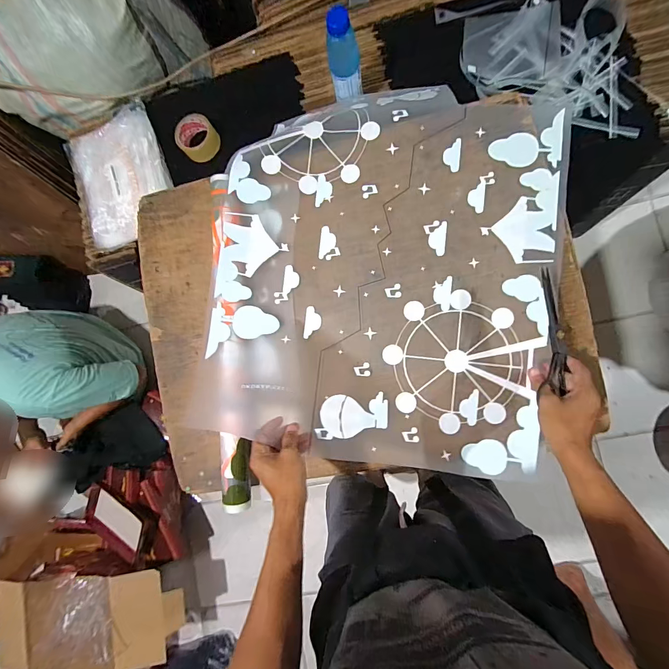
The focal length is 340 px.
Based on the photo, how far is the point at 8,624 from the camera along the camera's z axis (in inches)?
49.29

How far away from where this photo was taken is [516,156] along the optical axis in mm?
593

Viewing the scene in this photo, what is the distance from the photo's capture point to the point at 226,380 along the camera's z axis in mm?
614

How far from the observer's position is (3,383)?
99.2 centimetres

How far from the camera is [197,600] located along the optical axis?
137.3 cm

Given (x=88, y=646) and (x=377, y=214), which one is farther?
(x=88, y=646)

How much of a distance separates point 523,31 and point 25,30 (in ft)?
3.664

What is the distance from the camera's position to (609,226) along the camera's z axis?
4.039ft

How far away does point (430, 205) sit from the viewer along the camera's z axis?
2.002 feet

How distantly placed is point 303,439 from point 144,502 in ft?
3.568

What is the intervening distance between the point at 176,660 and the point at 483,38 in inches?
89.54

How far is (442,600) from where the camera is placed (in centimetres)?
29.8

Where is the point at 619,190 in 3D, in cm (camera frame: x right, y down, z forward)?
(79.7, -40.1, 95.0)

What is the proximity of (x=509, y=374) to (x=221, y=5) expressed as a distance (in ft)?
4.756

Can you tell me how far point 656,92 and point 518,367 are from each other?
0.717 metres

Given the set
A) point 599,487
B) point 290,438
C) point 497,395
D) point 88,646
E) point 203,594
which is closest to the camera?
point 599,487

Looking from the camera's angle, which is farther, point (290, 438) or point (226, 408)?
point (226, 408)

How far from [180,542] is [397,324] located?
1347 millimetres

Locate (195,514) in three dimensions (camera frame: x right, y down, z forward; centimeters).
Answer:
(-57.2, 74.0, 139.6)

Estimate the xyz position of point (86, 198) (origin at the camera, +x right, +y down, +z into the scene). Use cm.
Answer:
(-65.8, -36.1, 90.3)

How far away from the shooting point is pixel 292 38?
2.838 feet

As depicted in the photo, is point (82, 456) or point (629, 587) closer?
point (629, 587)

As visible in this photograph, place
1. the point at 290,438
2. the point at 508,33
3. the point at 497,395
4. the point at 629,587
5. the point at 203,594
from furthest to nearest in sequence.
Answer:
the point at 203,594
the point at 508,33
the point at 497,395
the point at 290,438
the point at 629,587
